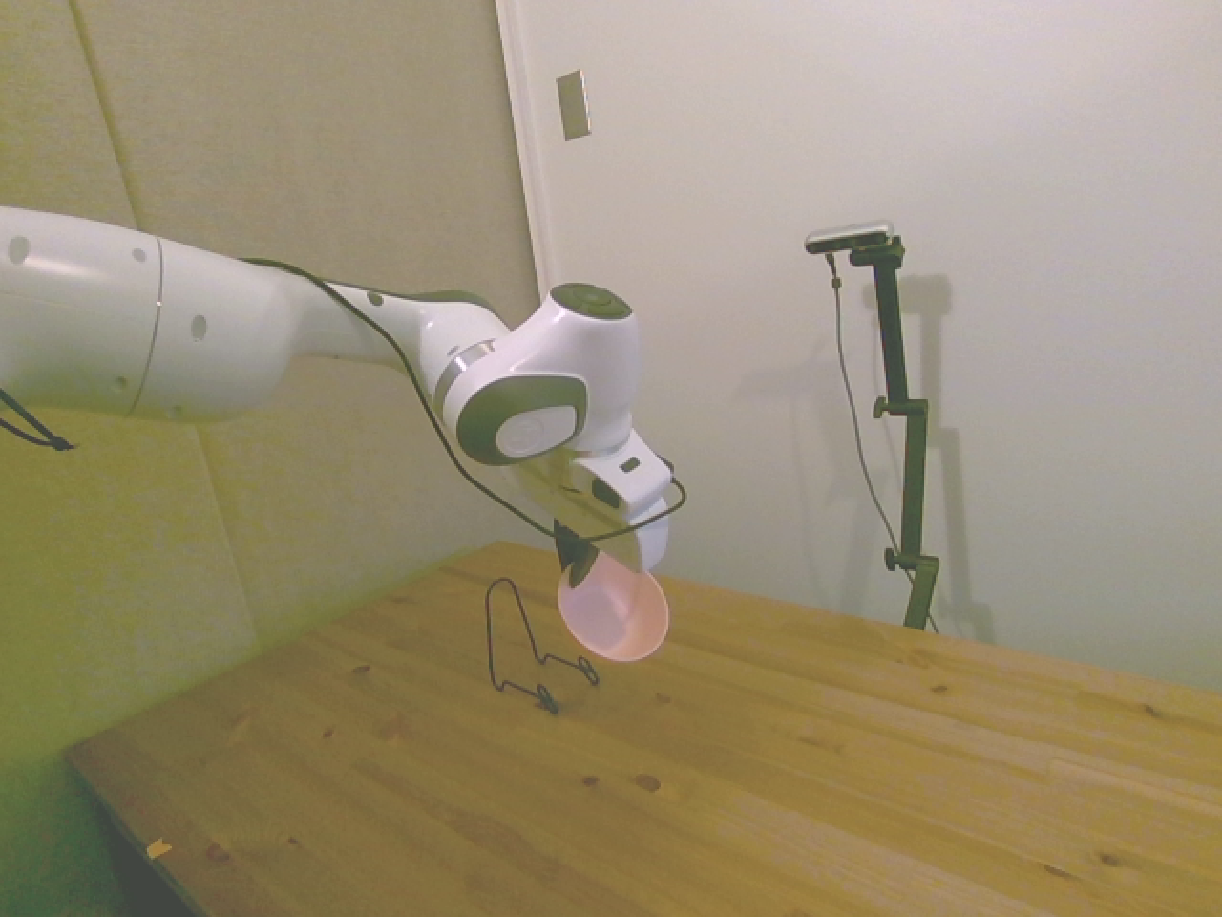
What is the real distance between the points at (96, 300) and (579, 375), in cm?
32.5
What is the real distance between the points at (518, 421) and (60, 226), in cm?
30.3
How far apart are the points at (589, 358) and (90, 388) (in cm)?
33.2
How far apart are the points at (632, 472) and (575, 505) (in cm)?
8.9
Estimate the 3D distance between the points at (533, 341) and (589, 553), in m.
0.284
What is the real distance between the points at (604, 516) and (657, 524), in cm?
5.5
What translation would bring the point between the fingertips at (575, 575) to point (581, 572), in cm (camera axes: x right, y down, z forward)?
0.7, -0.7, -1.8
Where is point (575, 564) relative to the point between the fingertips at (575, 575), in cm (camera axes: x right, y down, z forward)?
0.2, -1.7, -3.2
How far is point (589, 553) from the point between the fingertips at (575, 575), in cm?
5.2
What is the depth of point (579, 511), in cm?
73.9
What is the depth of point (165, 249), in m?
0.433
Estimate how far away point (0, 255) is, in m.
0.369
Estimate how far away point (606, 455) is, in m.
0.674
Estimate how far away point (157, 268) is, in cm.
41.5
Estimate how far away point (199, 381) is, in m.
0.433
